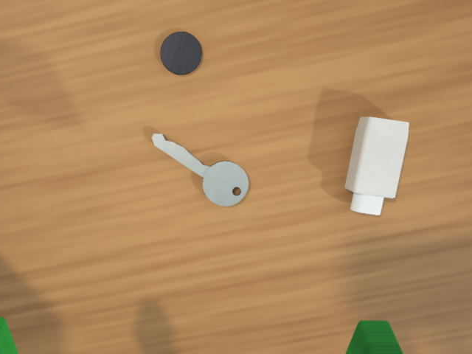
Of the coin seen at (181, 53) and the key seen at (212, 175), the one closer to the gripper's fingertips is the key.
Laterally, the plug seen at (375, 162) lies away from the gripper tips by 81 mm to the right.
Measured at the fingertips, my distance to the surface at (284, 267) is 87 mm.
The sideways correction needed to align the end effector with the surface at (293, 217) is 50 mm to the right.
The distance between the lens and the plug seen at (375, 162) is 176 mm.
